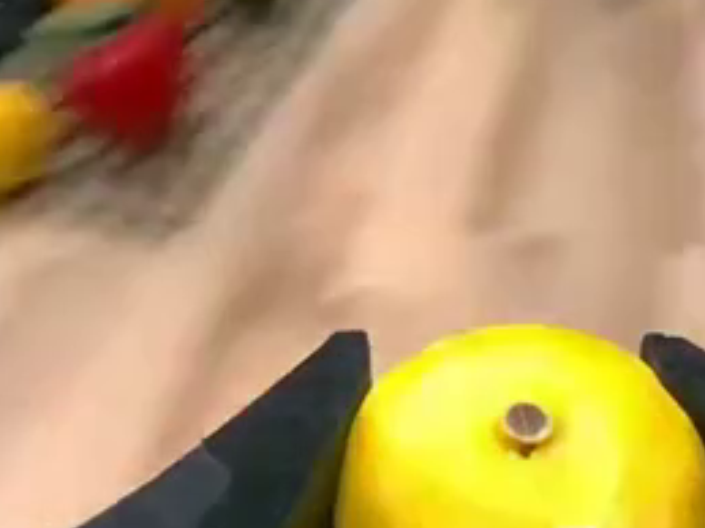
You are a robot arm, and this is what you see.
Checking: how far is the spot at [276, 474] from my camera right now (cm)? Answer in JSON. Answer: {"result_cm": 7.2}
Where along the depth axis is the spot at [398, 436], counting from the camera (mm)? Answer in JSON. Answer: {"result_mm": 82}
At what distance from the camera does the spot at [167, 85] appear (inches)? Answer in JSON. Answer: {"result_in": 17.7}
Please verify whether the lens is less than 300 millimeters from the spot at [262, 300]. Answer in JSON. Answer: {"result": false}
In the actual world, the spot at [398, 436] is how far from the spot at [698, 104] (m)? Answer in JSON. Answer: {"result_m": 0.391}
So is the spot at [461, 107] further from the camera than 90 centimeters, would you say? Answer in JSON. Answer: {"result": false}
